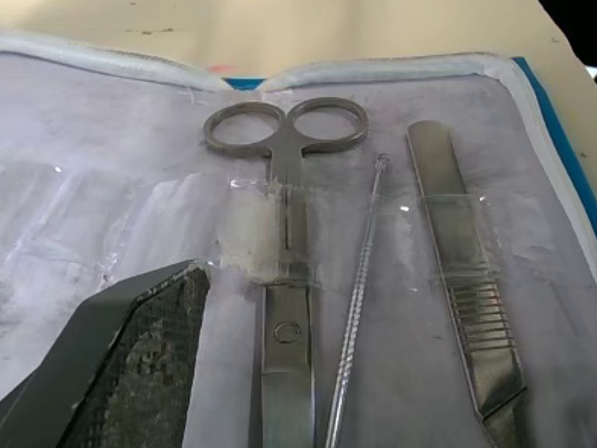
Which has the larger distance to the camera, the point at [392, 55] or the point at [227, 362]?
The point at [392, 55] lies farther out.
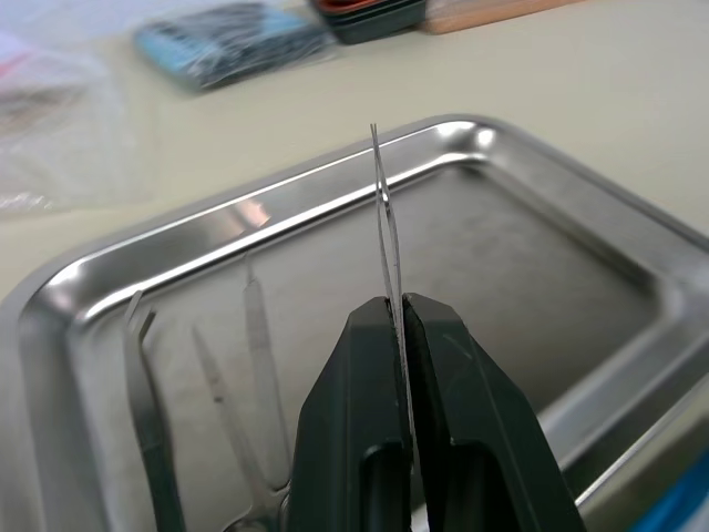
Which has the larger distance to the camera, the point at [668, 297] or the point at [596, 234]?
The point at [596, 234] lies farther out.
